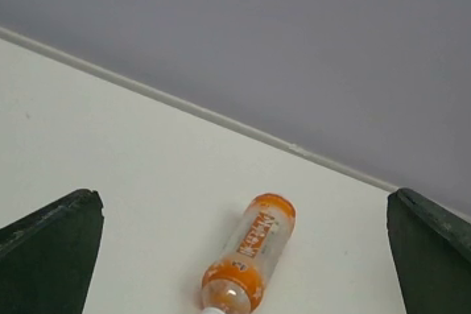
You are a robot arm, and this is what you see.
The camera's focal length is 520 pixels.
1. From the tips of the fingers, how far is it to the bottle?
389 mm
